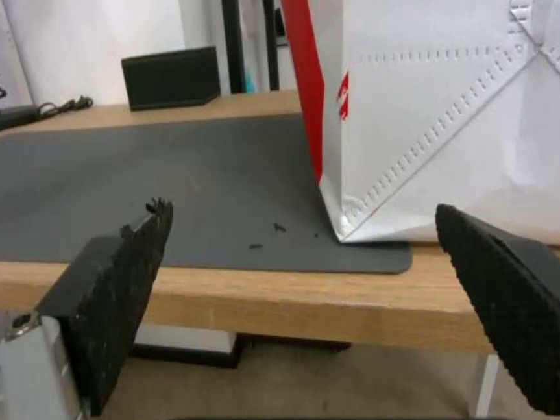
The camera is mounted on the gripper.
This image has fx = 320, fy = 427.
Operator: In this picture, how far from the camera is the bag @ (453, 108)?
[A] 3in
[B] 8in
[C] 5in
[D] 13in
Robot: [B] 8in
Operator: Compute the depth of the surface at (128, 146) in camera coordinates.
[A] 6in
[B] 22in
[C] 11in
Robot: [B] 22in
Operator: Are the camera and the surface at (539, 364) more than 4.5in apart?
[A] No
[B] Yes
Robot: [A] No
